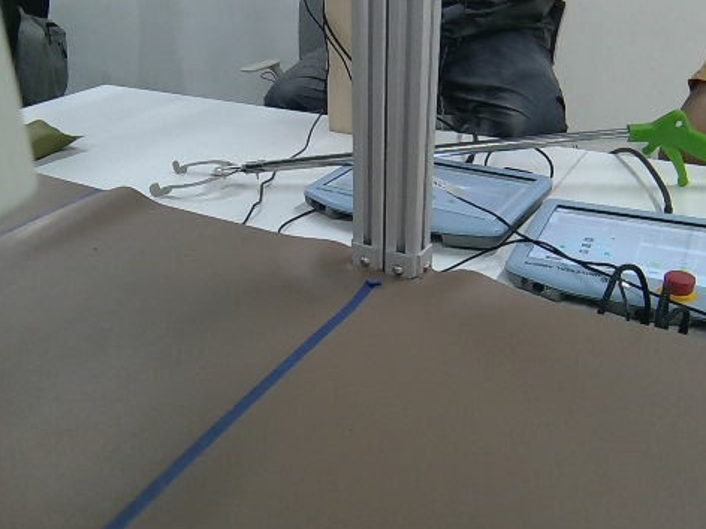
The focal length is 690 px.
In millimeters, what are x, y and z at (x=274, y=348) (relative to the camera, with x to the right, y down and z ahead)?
(-60, 64, 521)

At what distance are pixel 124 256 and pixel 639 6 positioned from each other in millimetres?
2014

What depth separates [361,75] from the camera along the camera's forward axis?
1.787 ft

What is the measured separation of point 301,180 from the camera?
1105mm

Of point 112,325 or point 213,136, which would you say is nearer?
point 112,325

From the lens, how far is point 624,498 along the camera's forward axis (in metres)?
0.39

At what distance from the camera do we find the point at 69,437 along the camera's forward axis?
1.424 ft

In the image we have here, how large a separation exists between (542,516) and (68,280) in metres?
0.45

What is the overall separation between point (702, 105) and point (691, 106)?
0.02 meters

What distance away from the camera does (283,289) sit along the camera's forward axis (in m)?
0.60

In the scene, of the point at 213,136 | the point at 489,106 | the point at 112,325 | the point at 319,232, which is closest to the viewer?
the point at 112,325

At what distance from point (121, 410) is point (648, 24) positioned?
7.153 ft

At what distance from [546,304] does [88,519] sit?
38.0 centimetres

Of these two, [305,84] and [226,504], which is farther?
[305,84]

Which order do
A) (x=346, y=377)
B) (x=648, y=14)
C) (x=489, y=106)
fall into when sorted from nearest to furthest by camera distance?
(x=346, y=377) < (x=489, y=106) < (x=648, y=14)

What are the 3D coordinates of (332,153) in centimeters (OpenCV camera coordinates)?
(-3.6, -19.4, 120.7)

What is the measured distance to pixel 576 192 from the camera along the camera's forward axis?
104.1cm

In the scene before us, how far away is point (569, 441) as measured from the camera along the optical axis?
433 mm

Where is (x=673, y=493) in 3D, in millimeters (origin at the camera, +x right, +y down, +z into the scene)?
(178, 128, 397)

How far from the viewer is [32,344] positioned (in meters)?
0.53

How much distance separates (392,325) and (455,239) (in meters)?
0.35

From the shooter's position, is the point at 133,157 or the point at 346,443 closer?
the point at 346,443

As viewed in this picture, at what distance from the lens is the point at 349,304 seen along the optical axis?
57.5cm
